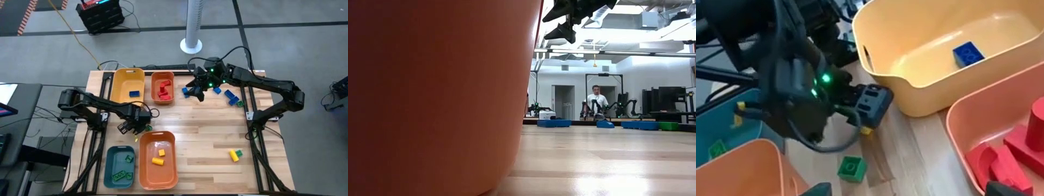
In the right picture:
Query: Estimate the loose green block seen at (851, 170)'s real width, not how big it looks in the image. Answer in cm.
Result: approx. 3.9 centimetres
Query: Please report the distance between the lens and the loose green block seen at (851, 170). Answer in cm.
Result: approx. 44.3 centimetres
